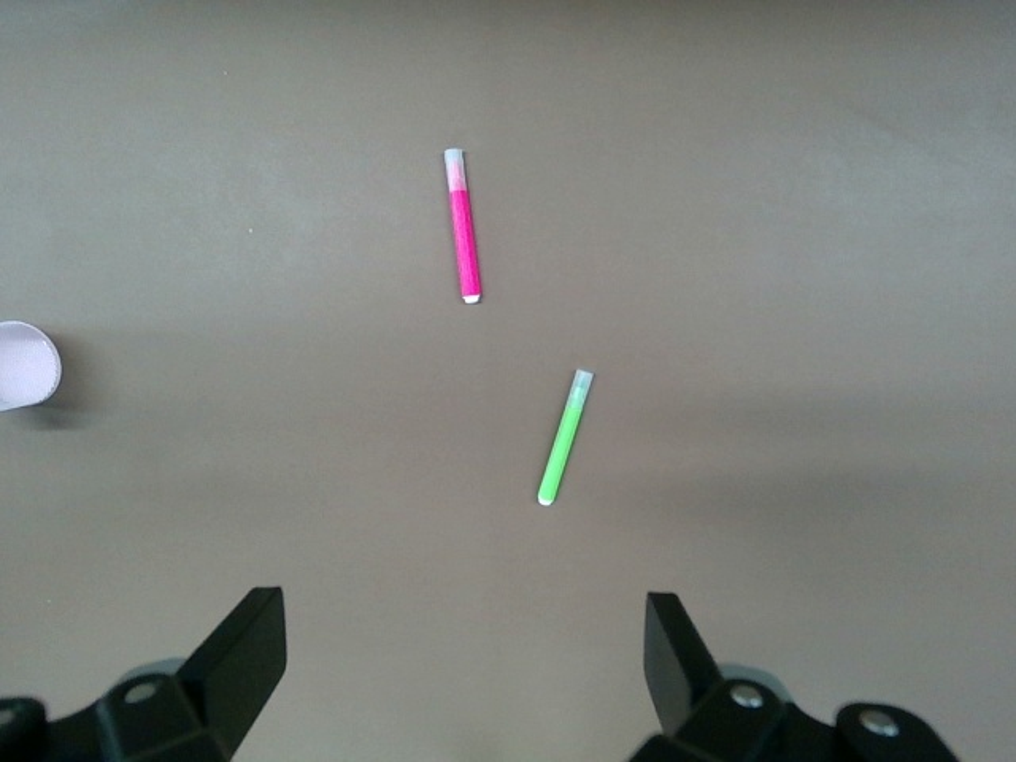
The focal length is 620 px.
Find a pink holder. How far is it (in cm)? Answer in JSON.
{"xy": [23, 367], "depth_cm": 54.5}
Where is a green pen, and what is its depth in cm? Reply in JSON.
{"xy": [564, 437], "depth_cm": 57.0}
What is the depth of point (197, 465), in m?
0.59
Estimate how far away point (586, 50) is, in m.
0.52
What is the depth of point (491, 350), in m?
0.56
